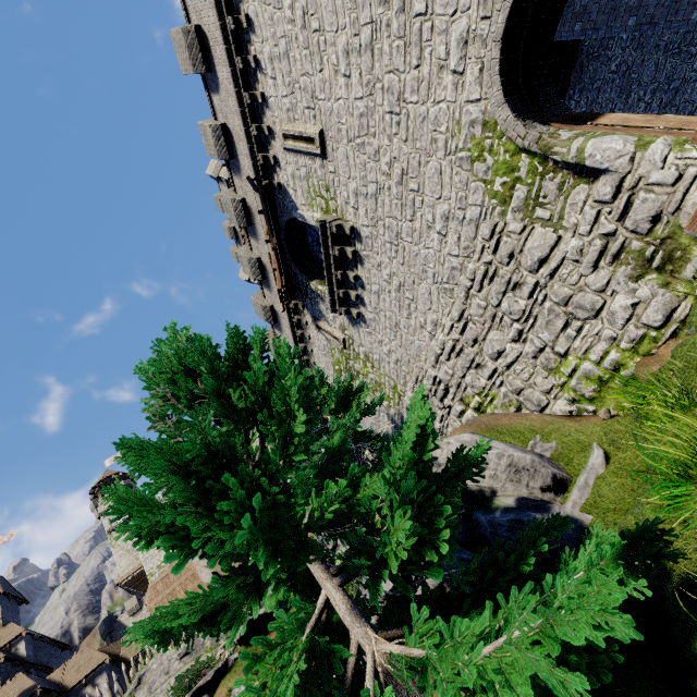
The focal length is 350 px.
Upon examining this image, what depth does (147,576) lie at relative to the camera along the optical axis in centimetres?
5044

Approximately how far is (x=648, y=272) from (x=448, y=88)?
18.2 ft

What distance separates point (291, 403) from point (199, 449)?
140 cm

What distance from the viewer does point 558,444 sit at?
6.99 m

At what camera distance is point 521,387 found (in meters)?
9.01

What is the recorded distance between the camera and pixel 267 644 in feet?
8.84

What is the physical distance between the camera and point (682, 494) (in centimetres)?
367

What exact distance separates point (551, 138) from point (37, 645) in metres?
53.3

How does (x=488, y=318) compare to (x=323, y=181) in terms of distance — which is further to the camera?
(x=323, y=181)

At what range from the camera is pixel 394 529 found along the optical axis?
2.69 meters

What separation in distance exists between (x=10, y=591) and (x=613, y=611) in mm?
59682

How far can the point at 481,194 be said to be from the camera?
8.20 m

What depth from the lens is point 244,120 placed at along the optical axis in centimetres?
1342

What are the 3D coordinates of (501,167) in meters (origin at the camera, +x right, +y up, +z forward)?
(3.33, 3.94, 7.57)

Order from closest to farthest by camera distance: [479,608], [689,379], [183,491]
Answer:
[183,491] → [479,608] → [689,379]

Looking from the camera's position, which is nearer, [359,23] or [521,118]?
[521,118]

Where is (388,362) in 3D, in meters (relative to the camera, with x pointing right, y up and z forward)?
(1.69, -0.58, 14.80)

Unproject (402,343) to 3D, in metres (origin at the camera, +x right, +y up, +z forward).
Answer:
(2.07, 0.19, 13.40)

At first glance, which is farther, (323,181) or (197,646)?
(197,646)

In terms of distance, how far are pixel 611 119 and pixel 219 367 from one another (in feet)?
27.7

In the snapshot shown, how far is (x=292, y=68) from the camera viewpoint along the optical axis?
10.8 m

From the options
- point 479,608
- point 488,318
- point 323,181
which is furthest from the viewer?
point 323,181

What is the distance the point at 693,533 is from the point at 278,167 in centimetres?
1518
